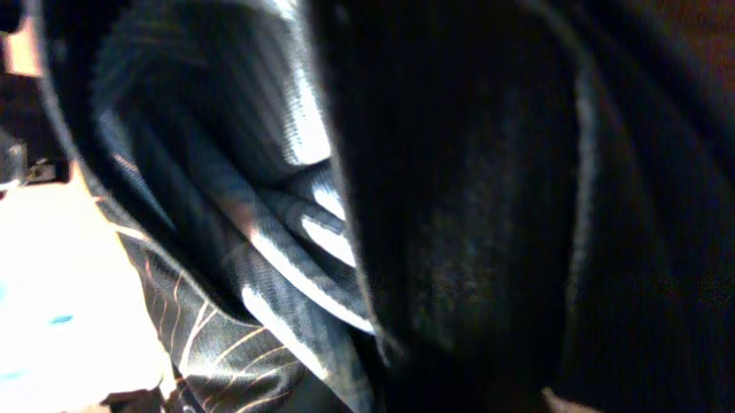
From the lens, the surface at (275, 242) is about 9.1 cm away.
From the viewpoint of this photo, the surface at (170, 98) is 9.1 cm away.
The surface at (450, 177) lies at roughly 6.4 cm from the camera.
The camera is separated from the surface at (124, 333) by 88.3 cm.
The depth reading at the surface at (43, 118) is 21.9 cm.
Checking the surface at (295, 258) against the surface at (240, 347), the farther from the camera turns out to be the surface at (240, 347).
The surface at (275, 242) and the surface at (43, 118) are 22.0 cm apart.
